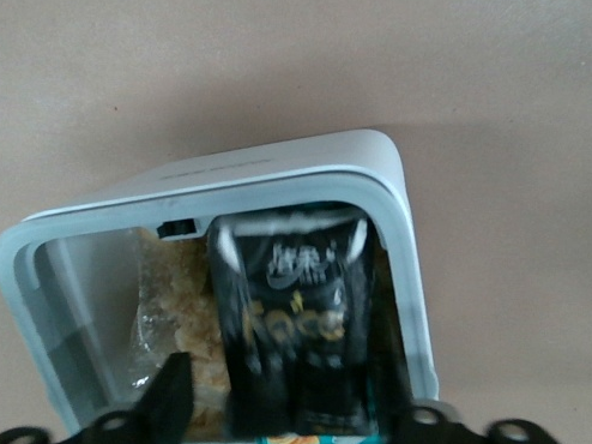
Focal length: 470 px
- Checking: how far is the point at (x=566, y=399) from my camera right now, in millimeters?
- 272 millimeters
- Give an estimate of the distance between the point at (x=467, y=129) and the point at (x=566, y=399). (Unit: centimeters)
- 17.3 centimeters
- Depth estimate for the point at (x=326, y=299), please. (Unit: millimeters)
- 142 millimeters
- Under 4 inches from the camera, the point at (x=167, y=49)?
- nope
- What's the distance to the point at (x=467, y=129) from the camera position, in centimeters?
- 23.2 centimeters
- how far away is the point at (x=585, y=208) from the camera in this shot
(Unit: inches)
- 9.2 inches
